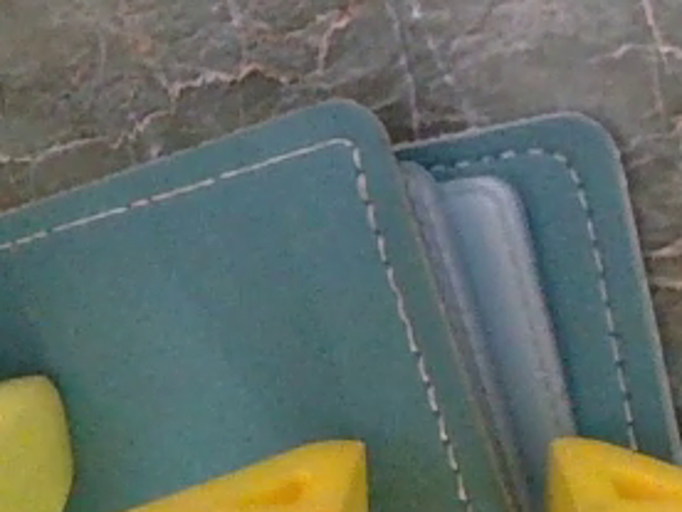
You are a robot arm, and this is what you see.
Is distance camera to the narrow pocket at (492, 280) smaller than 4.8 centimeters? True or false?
false
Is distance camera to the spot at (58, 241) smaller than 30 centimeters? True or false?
true
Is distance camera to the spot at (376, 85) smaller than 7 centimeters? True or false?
false
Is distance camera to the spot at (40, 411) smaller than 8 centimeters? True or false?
false
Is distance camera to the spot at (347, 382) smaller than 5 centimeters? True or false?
false
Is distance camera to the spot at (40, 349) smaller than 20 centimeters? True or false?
true
